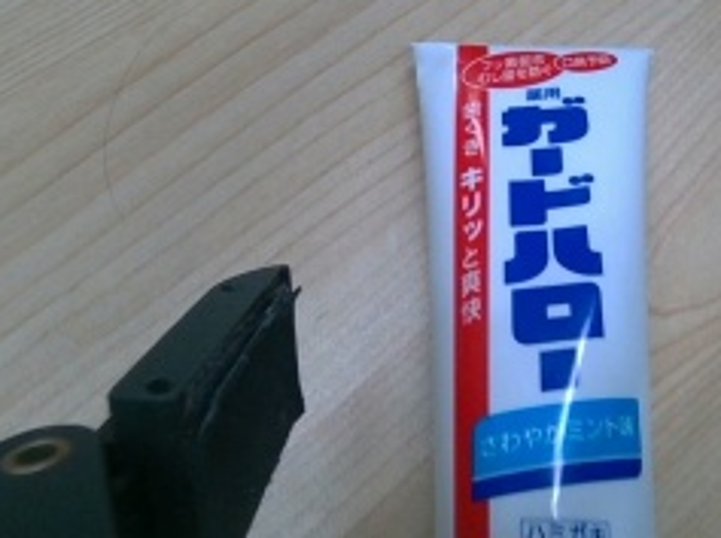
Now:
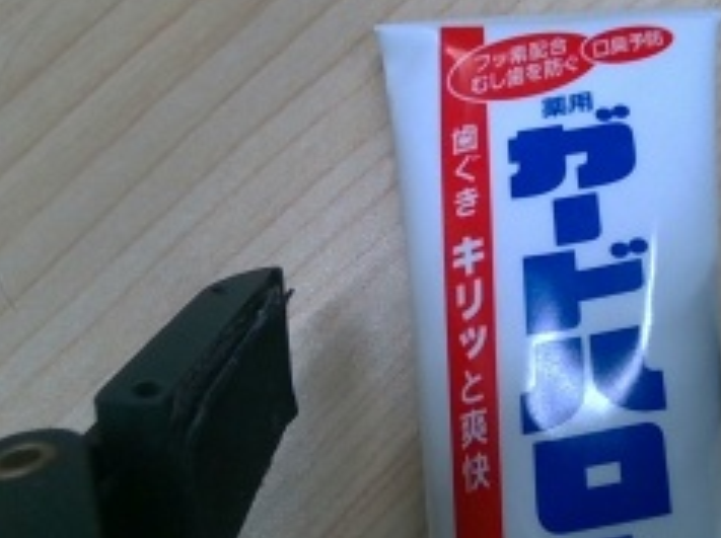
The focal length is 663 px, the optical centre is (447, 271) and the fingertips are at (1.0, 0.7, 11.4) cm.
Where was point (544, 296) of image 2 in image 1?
[523, 206]
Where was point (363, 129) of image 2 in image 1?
[396, 115]
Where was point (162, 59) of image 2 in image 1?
[253, 59]
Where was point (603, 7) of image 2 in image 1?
[572, 47]
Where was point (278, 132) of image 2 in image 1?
[334, 113]
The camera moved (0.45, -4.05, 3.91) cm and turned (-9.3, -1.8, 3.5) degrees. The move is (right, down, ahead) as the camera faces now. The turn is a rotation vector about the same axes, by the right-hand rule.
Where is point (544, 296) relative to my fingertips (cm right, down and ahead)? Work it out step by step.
In image 1: (523, 206)
Lens distortion: small
Without the rotation = (523, 206) rotated by (9.3, 1.8, -3.5) degrees = (539, 89)
Shift in y = 89 - 296 = -207 px
Pixels from centre = 89 - 271 = -182 px
Depth = (focal length × move down - pixels from centre × move ahead) / shift = (663 × (-4.05) - (-182) × 3.91) / (-207) = (-2685.15 - (-711.62)) / (-207) = -1973.53 / (-207) = 9.5 cm
Right of the camera = (x - centre x) × depth / focal length = (544 - 447) × 9.5 / 663 = 1.4 cm
Down from the camera = (y - centre y) × depth / focal length = (296 - 271) × 9.5 / 663 = 0.4 cm
From the fingertips = (right, down, depth) - fingertips = (1.4, 0.4, 9.5) - (1.0, 0.7, 11.4) = (0.4, -0.3, -1.9) cm
Between the fingers? yes
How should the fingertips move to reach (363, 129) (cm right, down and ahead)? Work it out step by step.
In image 1: (396, 115)
Lens distortion: small
Without the rotation = (396, 115) rotated by (9.3, 1.8, -3.5) degrees = (401, -1)
Shift in y = -1 - 129 = -130 px
Pixels from centre = -1 - 271 = -272 px
Depth = (focal length × move down - pixels from centre × move ahead) / shift = (663 × (-4.05) - (-272) × 3.91) / (-130) = (-2685.15 - (-1063.52)) / (-130) = -1621.63 / (-130) = 12.5 cm
Right of the camera = (x - centre x) × depth / focal length = (363 - 447) × 12.5 / 663 = -1.6 cm
Down from the camera = (y - centre y) × depth / focal length = (129 - 271) × 12.5 / 663 = -2.7 cm
From the fingertips = (right, down, depth) - fingertips = (-1.6, -2.7, 12.5) - (1.0, 0.7, 11.4) = (-2.6, -3.4, 1.1) cm
Between the fingers? no
